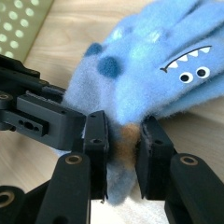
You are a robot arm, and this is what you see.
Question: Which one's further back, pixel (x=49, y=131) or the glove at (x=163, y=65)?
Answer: That's pixel (x=49, y=131).

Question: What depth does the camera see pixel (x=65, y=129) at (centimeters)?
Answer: Close to 11.1 cm.

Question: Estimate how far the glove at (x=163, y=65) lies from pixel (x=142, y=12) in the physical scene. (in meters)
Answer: It's about 0.047 m.

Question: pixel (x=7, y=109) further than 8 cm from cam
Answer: Yes.

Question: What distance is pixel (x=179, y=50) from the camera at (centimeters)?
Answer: The depth is 9.2 cm.

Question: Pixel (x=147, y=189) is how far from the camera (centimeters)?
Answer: It's about 7.4 cm away.

